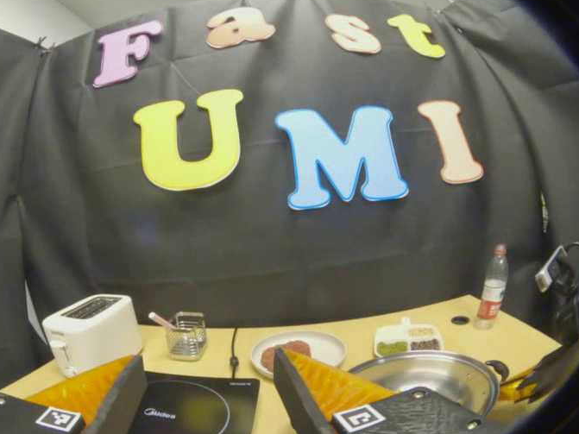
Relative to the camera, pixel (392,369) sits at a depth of sixteen inches.
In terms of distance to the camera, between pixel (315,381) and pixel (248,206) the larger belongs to pixel (248,206).
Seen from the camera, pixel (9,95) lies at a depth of twenty-two inches.
